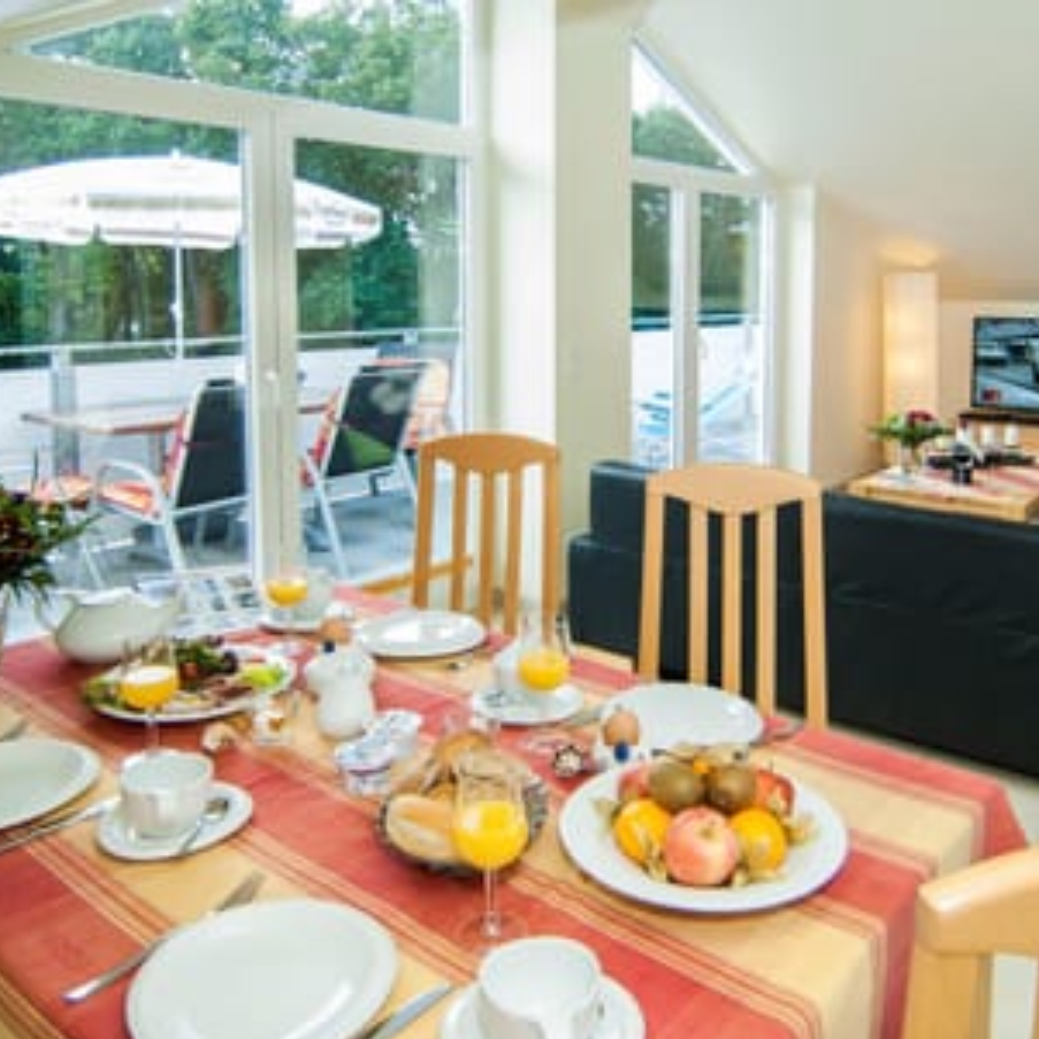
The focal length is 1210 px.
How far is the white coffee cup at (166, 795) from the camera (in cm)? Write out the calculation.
Edges: (117, 781), (214, 781)
True size ≈ 11.6 cm
Apparent size = 214 − 117 = 97 px
Distance = focal length × true size / apparent size = 1210 × 11.6 / 97 = 144.7 cm
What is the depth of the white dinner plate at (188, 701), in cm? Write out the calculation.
Edges: (90, 706), (297, 668)
True size ≈ 32.2 cm
Apparent size = √((297 − 90)² + (706 − 668)²) = 210 px
Distance = focal length × true size / apparent size = 1210 × 32.2 / 210 = 185.5 cm
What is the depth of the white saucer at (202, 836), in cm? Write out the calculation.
Edges: (95, 838), (254, 810)
True size ≈ 19.5 cm
Apparent size = √((254 − 95)² + (838 − 810)²) = 161 px
Distance = focal length × true size / apparent size = 1210 × 19.5 / 161 = 146.6 cm
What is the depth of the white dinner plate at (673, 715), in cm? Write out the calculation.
Edges: (601, 715), (759, 712)
True size ≈ 24.2 cm
Apparent size = √((759 − 601)² + (715 − 712)²) = 158 px
Distance = focal length × true size / apparent size = 1210 × 24.2 / 158 = 185.3 cm
